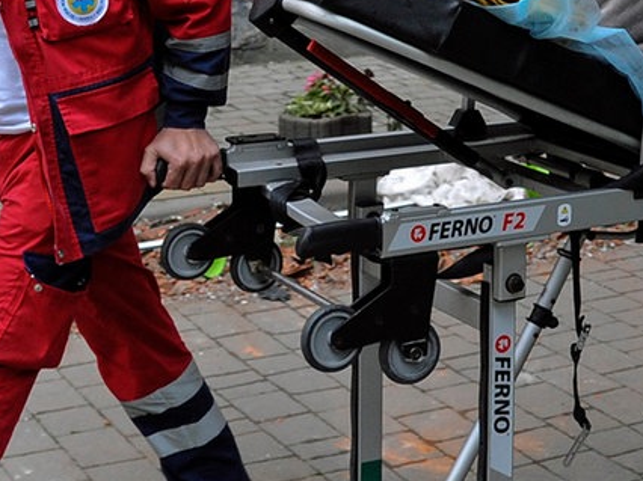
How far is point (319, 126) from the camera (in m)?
7.391
